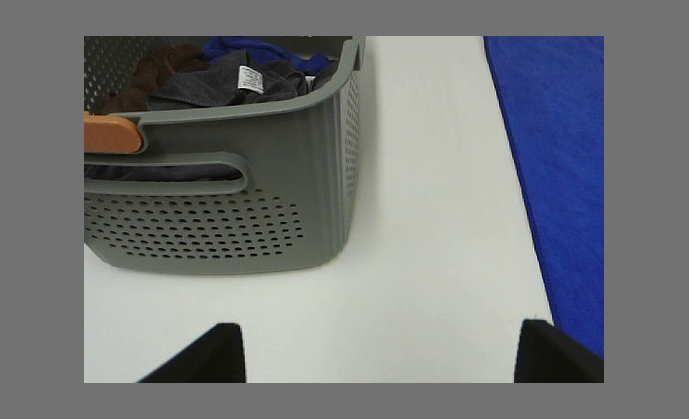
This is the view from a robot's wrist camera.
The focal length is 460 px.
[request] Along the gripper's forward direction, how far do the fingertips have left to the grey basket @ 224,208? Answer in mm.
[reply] 215
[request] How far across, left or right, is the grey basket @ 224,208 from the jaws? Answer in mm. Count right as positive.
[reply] -108
